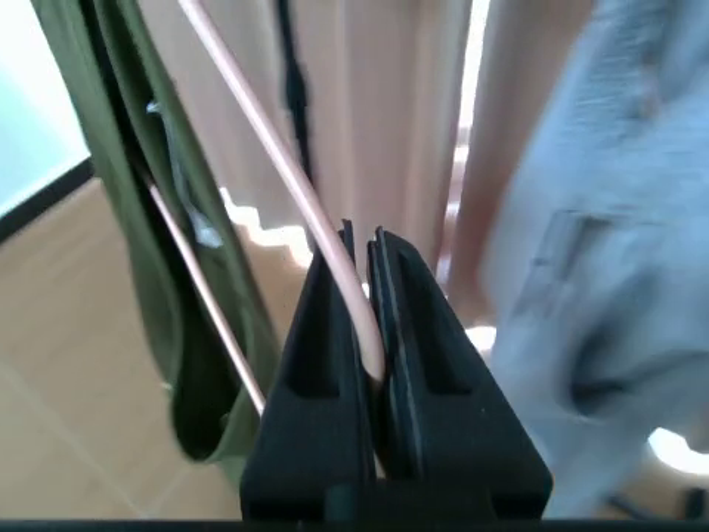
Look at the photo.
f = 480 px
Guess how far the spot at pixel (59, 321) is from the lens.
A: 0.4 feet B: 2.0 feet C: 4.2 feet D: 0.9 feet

C

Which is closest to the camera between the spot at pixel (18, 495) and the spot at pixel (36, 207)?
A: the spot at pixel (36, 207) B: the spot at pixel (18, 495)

B

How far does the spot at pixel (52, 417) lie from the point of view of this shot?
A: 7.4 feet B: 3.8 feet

B

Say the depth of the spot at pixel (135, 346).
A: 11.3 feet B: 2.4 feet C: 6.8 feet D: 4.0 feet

D

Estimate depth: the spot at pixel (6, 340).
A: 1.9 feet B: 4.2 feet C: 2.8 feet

B

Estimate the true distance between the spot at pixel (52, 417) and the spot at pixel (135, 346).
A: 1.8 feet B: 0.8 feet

B

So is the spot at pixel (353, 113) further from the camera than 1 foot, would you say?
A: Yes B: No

A

